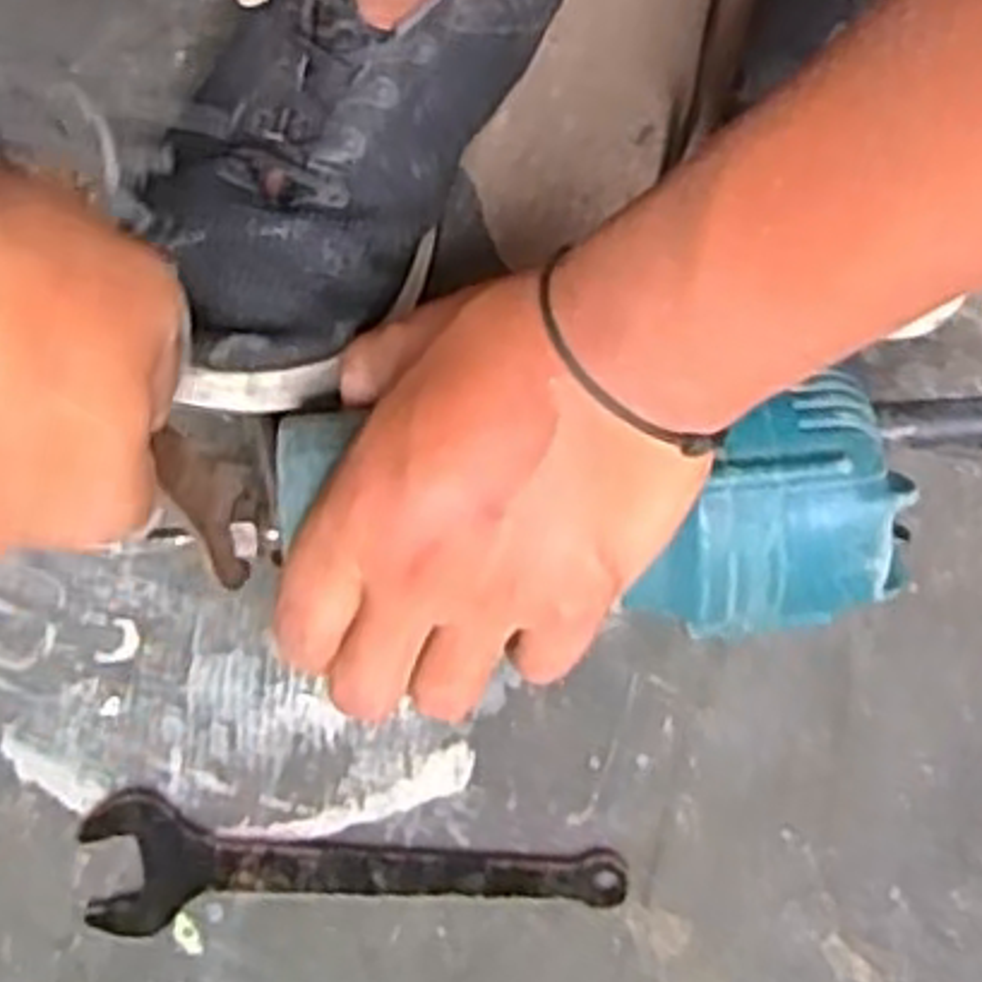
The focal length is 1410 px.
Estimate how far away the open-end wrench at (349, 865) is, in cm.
39.3
